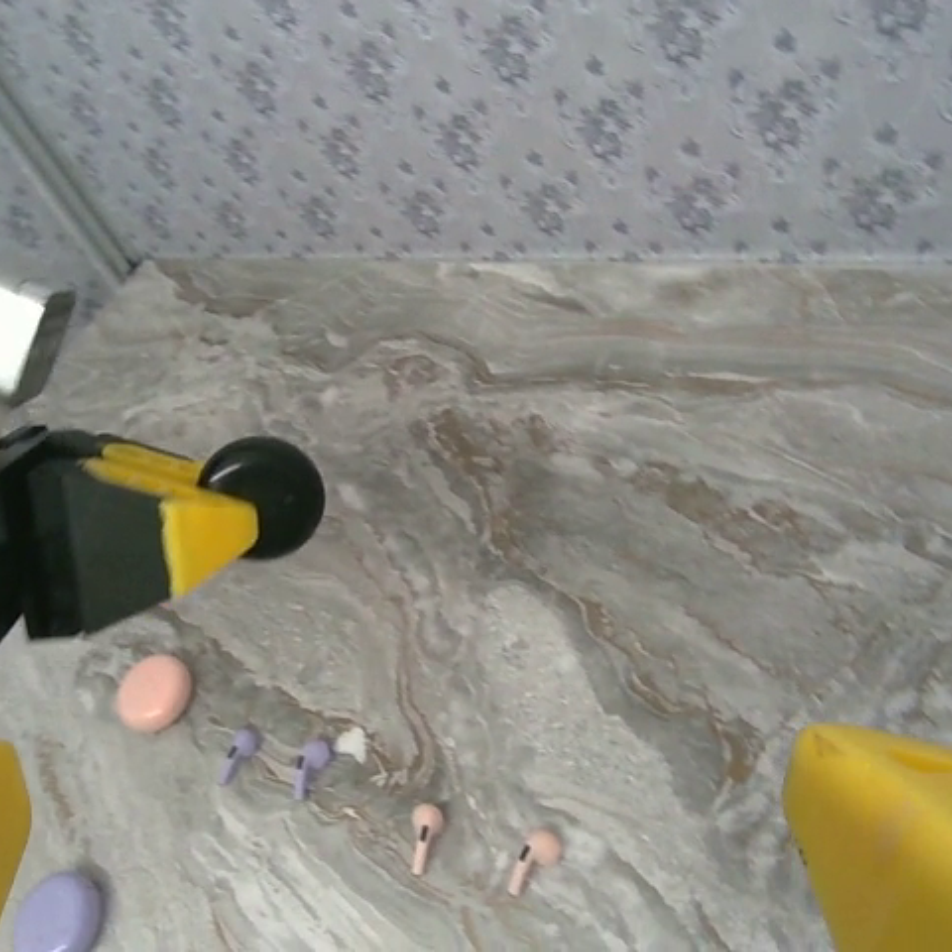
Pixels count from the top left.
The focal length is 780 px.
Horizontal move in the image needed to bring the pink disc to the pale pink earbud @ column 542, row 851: right.
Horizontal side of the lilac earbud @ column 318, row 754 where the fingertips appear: right
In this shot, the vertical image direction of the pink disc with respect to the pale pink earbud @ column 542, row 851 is up.
